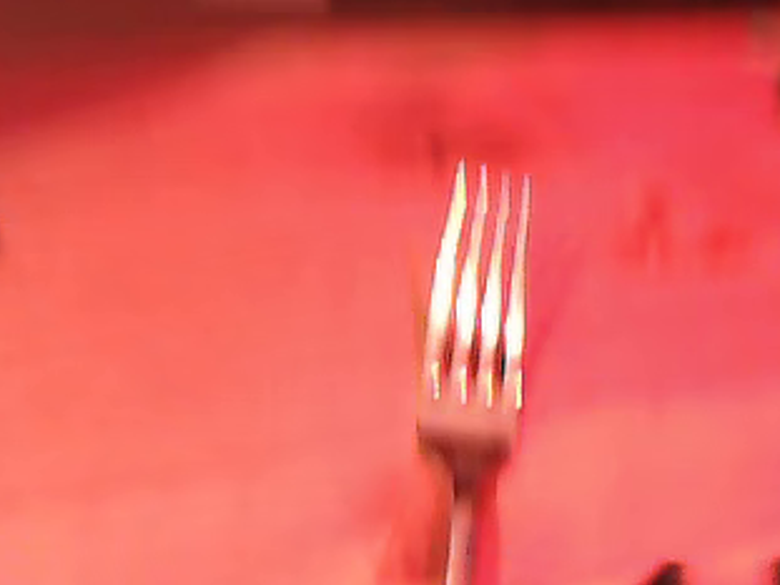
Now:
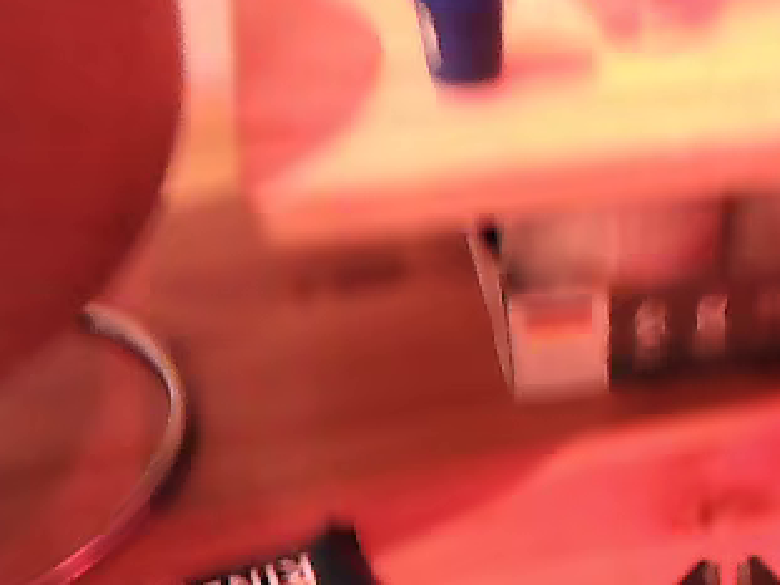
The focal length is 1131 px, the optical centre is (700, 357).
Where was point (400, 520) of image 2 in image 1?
[2, 105]
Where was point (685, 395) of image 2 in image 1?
[424, 6]
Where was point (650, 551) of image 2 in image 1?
[365, 189]
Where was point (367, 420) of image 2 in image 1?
out of view
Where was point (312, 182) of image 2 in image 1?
out of view
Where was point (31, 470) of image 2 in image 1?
out of view
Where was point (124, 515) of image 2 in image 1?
out of view
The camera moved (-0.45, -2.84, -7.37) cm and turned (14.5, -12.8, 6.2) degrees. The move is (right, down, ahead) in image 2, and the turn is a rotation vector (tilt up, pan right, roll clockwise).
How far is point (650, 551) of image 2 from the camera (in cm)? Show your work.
In image 1: (365, 189)
Lens distortion: small
With the camera's turn undone = (365, 189) rotated by (-14.5, 12.8, -6.2) degrees = (628, 501)
Disparity in y = 501 - 551 = -50 px
Pixels from centre = 501 - 357 = 144 px
Depth = (focal length · move down - pixels from centre · move ahead) / disparity = (1131 · (-2.84) - 144 · (-7.37)) / (-50) = (-3212.04 - (-1061.28)) / (-50) = -2150.76 / (-50) = 43.0 cm
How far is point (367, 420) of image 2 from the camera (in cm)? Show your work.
In image 1: out of view, so can't triangulate
Depth by eye ≈ 48.7 cm
